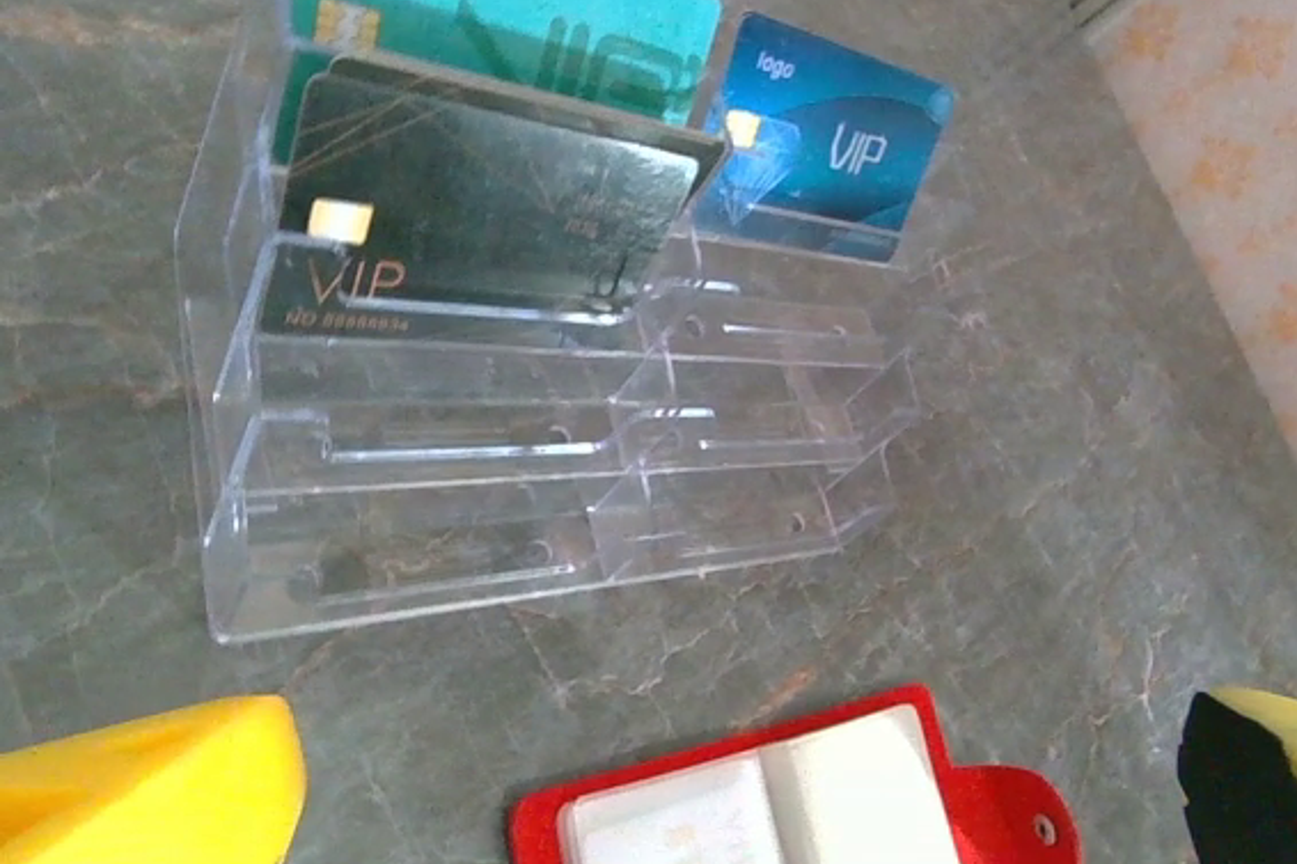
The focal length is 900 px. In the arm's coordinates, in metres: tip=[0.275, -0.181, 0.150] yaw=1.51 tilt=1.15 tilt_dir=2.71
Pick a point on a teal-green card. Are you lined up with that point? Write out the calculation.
Teal-green card: at (507, 14)
Spot straight below the gripper: (321, 854)
Gap right in the image ≈ -0.028 m, ignoring height (the point only appears right of the landing spot because of the viewpoint)
Gap up in the image ≈ 0.142 m
Image right, in the arm's axes = (cos(yaw), sin(yaw)) = (cos(1.51), sin(1.51)) = (0.061, 0.998)
Image up, in the arm's axes = (-sin(yaw), cos(yaw)) = (-0.998, 0.061)
Move = gap right · image right + gap up · image up = -0.028 · (0.061, 0.998) + 0.142 · (-0.998, 0.061) = (-0.143, -0.019) m
New position = tip + move = (0.275, -0.181) + (-0.143, -0.019) = (0.132, -0.200) m
Distance to move = √((-0.143)² + (-0.019)²) = 0.144 m
Lined up (within 0.02 m)? 0.144 ≥ 0.02, so no
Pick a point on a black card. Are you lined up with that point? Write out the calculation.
Black card: at (493, 198)
Spot straight below the gripper: (321, 854)
Gap right in the image ≈ -0.017 m, ignoring height (the point only appears right of the landing spot because of the viewpoint)
Gap up in the image ≈ 0.113 m
Image right, in the arm's axes = (cos(yaw), sin(yaw)) = (cos(1.51), sin(1.51)) = (0.061, 0.998)
Image up, in the arm's axes = (-sin(yaw), cos(yaw)) = (-0.998, 0.061)
Move = gap right · image right + gap up · image up = -0.017 · (0.061, 0.998) + 0.113 · (-0.998, 0.061) = (-0.114, -0.010) m
New position = tip + move = (0.275, -0.181) + (-0.114, -0.010) = (0.161, -0.191) m
Distance to move = √((-0.114)² + (-0.010)²) = 0.114 m
Lined up (within 0.02 m)? 0.114 ≥ 0.02, so no
